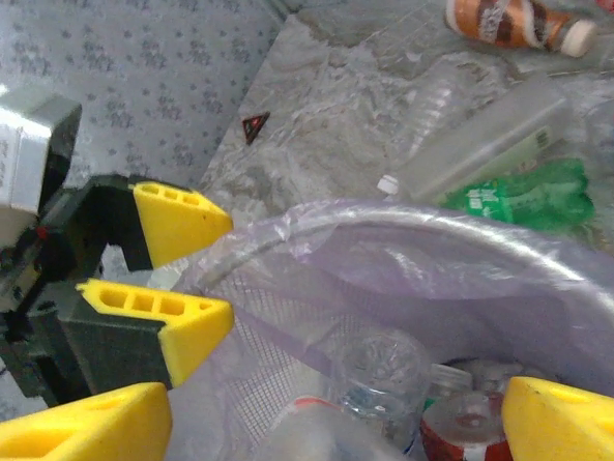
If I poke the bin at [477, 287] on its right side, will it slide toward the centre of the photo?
Yes.
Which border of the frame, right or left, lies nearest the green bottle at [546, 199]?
Right.
